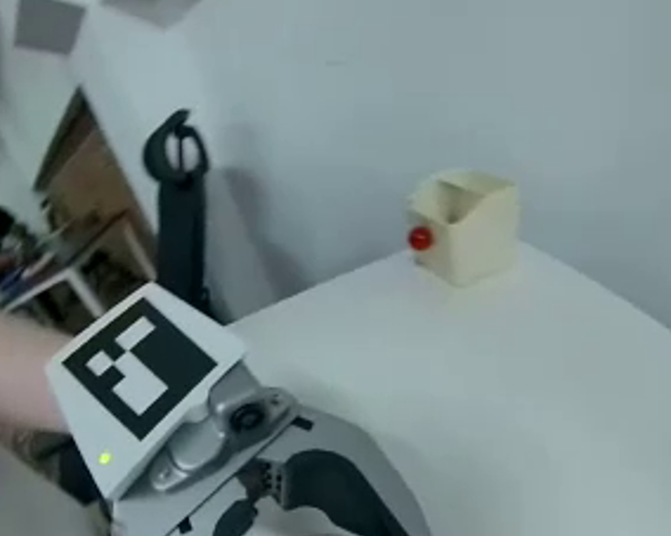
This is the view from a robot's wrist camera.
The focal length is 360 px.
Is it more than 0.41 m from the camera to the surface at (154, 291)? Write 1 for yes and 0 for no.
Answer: 0
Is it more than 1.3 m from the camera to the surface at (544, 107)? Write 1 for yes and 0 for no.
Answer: 0
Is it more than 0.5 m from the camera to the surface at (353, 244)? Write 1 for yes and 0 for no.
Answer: 1
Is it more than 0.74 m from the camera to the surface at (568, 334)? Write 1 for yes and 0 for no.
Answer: 0
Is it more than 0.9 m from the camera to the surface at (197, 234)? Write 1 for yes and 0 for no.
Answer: 0
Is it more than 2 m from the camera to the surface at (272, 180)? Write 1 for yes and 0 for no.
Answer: 0
